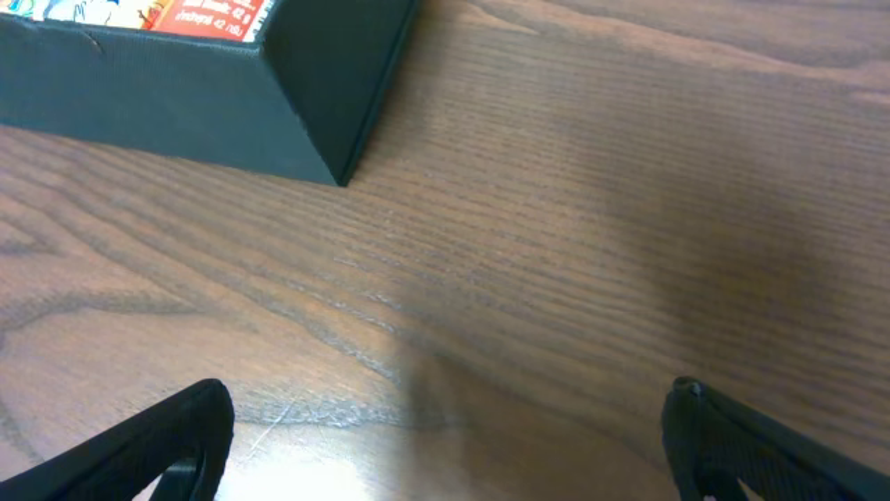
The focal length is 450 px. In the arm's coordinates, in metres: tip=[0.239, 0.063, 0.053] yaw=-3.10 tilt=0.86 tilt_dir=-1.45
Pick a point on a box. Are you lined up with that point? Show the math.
Box: pixel (255, 98)
Where the gripper would land, going straight down: (460, 430)
Gap right in the image: about -0.064 m
Gap up in the image: about 0.101 m
Image right, in the arm's axes = (cos(yaw), sin(yaw)) = (cos(-3.10), sin(-3.10)) = (-0.999, -0.042)
Image up, in the arm's axes = (-sin(yaw), cos(yaw)) = (0.042, -0.999)
Move = gap right * image right + gap up * image up = -0.064 * (-0.999, -0.042) + 0.101 * (0.042, -0.999) = (0.068, -0.098) m
Goal = tip + move = (0.239, 0.063) + (0.068, -0.098) = (0.307, -0.035) m
Distance to move = sqrt(0.068^2 + (-0.098)^2) = 0.119 m
Lined up (within 0.02 m)? 0.119 >= 0.02, so no
